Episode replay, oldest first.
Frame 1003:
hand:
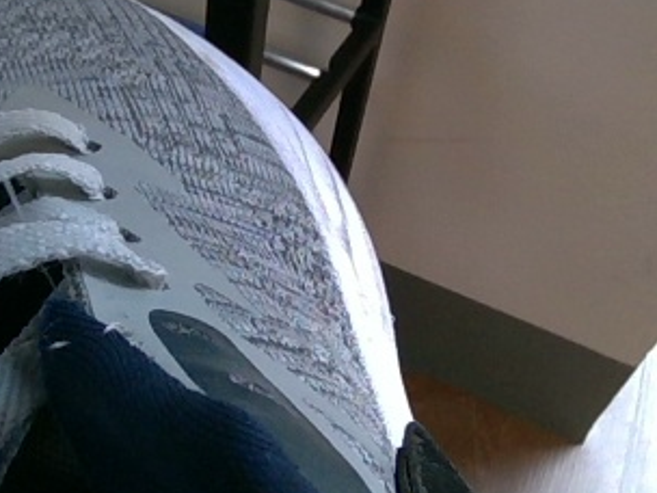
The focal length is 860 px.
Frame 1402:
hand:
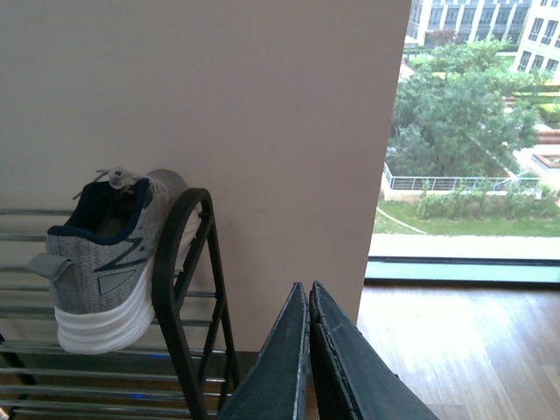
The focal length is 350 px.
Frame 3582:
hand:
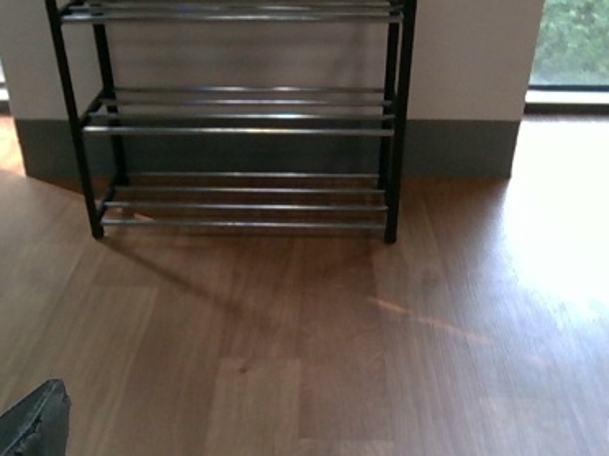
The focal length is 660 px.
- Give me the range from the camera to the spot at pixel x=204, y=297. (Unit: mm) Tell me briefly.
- It's 954 mm away.
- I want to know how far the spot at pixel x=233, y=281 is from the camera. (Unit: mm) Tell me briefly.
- Depth: 991 mm.
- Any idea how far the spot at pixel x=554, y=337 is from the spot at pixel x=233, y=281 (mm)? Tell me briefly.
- The distance is about 463 mm.
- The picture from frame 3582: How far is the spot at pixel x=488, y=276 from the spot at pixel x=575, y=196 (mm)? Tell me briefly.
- Estimated: 333 mm.
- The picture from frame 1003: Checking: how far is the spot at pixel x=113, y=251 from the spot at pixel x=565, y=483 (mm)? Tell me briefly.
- I'd say 706 mm.
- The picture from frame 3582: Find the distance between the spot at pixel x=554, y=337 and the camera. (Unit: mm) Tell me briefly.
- Roughly 888 mm from the viewpoint.
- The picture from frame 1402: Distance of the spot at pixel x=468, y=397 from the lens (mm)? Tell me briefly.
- I'd say 753 mm.
